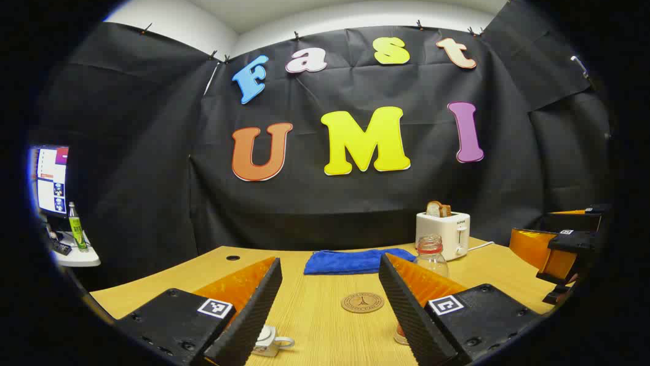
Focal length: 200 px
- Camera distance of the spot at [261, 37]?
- roughly 942 mm
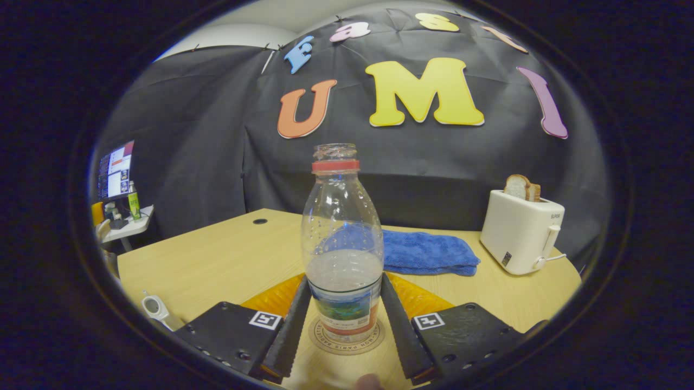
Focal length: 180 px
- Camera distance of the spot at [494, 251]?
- roughly 287 mm
